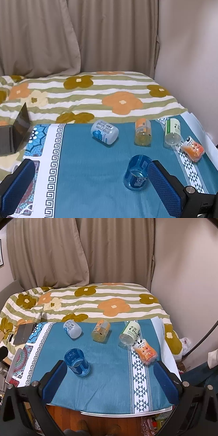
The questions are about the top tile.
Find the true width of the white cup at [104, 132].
9.0 centimetres.
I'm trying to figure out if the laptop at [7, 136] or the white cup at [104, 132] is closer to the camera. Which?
The white cup.
